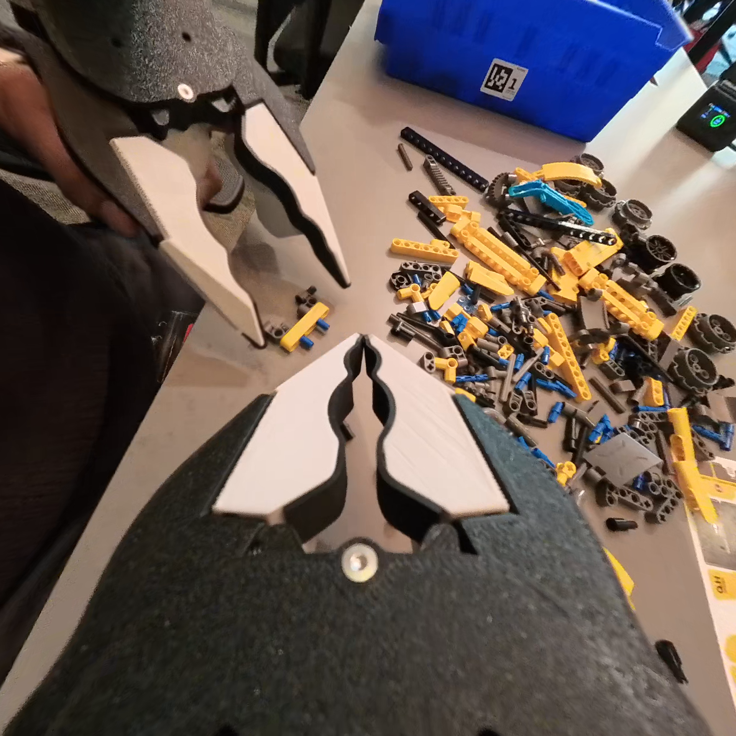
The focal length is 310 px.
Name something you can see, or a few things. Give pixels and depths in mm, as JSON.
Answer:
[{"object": "blue bin", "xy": [517, 51], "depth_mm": 317}]

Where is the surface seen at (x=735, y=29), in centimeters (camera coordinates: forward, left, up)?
(294.6, -350.2, 322.7)

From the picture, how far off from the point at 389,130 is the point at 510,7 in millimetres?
150

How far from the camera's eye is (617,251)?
30.2 cm

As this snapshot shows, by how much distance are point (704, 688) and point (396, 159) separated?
422mm

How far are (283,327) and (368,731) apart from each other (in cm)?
17.8

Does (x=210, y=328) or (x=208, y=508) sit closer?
(x=208, y=508)

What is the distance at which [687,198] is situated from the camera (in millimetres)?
381

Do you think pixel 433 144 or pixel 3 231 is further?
pixel 433 144

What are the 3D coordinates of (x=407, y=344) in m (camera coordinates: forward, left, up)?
(0.215, -0.027, 0.017)

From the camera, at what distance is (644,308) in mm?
257

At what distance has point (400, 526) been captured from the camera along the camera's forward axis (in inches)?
2.99

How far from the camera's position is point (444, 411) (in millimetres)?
90

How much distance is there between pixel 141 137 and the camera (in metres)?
0.131

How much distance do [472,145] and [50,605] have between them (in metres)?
0.466

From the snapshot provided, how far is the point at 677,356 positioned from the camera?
0.805ft

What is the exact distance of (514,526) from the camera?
2.43 inches

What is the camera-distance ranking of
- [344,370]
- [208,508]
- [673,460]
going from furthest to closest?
[673,460] → [344,370] → [208,508]
